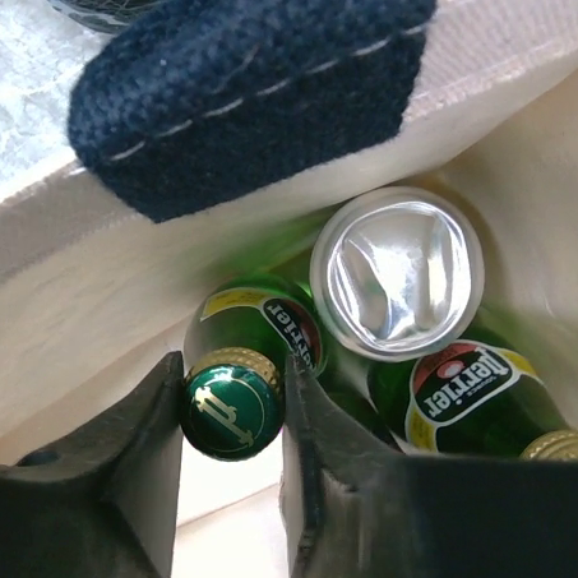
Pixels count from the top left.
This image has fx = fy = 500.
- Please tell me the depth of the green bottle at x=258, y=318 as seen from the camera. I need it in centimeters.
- 17.0 cm
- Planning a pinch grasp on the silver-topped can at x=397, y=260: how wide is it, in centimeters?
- 5.3 cm
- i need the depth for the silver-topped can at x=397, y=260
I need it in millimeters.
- 156 mm
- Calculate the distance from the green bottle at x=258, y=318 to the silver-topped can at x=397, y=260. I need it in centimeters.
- 4.9 cm
